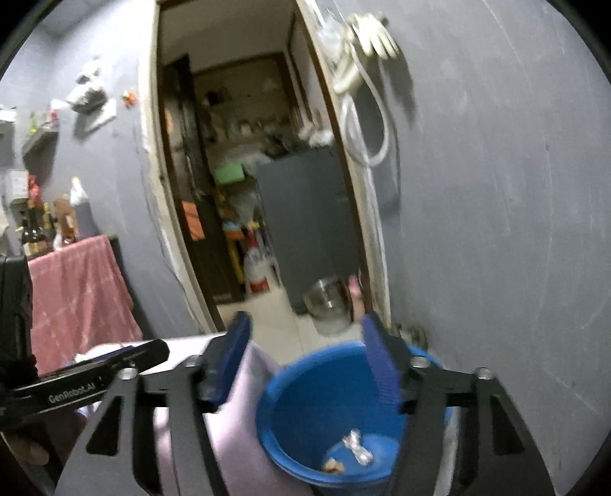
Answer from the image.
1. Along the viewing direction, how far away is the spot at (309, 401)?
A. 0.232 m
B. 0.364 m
B. 0.364 m
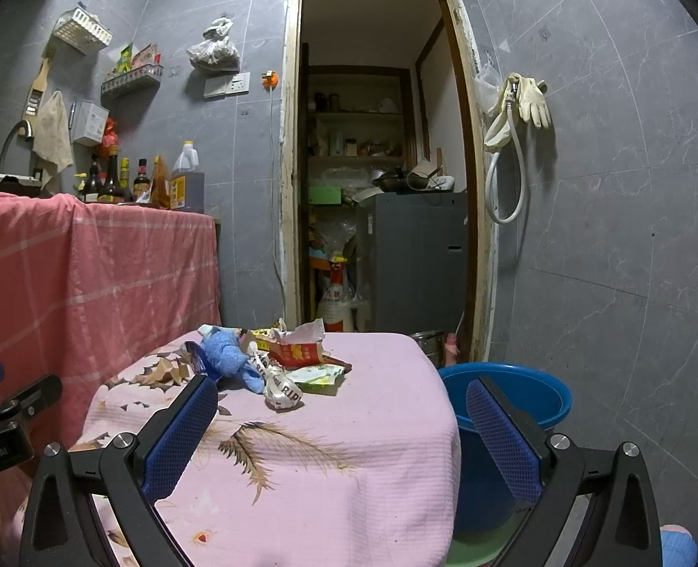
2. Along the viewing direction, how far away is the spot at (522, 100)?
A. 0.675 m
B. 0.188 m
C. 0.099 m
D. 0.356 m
A. 0.675 m
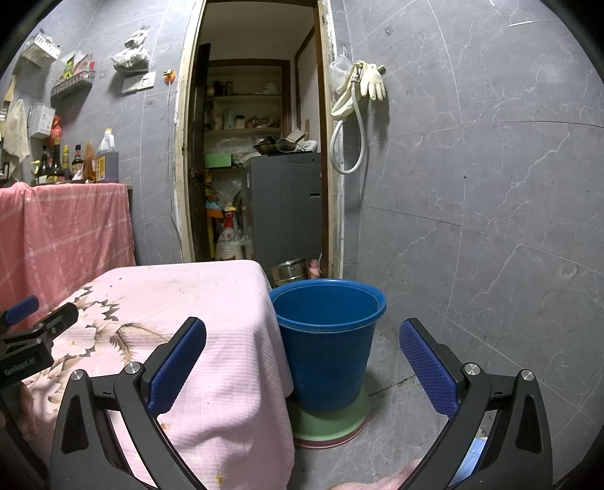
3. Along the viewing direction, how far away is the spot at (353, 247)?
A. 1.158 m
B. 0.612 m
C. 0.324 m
A. 1.158 m
